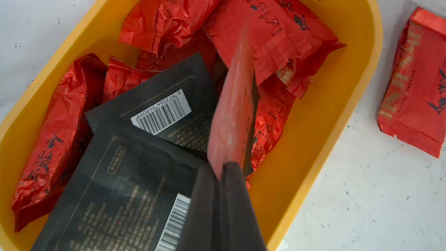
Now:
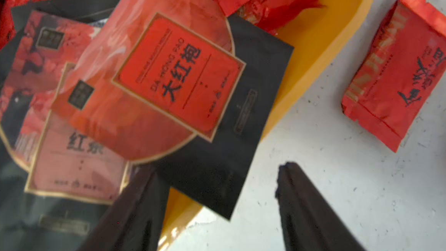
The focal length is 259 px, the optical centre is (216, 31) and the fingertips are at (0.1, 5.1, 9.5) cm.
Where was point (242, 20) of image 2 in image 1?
[279, 79]
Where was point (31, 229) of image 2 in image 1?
out of view
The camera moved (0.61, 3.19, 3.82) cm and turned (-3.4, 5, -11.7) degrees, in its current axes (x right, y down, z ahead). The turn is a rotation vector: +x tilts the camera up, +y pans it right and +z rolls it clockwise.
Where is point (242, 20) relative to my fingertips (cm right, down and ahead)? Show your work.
Same point in image 1: (279, 79)
Lens distortion: small, but non-square pixels can throw off triangulation
Estimated depth ≈ 13.6 cm
Right of the camera = (x − centre x) × depth / focal length = (242 − 216) × 13.6 / 259 = 1.4 cm
Down from the camera = (y − centre y) × depth / focal length = (20 − 31) × 13.6 / 259 = -0.6 cm
Offset = (right, down, depth) − fingertips = (1.4, -0.6, 13.6) − (0.1, 5.1, 9.5) = (1.3, -5.7, 4.1) cm
Would closing now pinch that exact spot? no
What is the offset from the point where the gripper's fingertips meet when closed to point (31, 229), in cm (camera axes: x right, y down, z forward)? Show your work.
Same point in image 1: out of view, so can't triangulate
Estimated depth ≈ 10.4 cm
Right of the camera ≈ -7.5 cm
Down from the camera ≈ 7.5 cm
Offset = (right, down, depth) − fingertips = (-7.5, 7.5, 10.4) − (0.1, 5.1, 9.5) = (-7.6, 2.4, 0.9) cm
Would closing now pinch that exact spot? no
